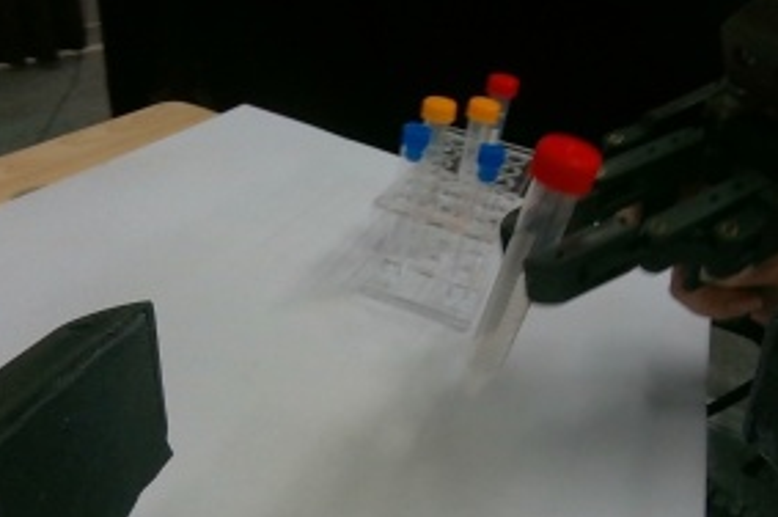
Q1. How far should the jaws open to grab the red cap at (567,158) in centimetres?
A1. 2.0

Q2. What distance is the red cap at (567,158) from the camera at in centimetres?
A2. 18.7

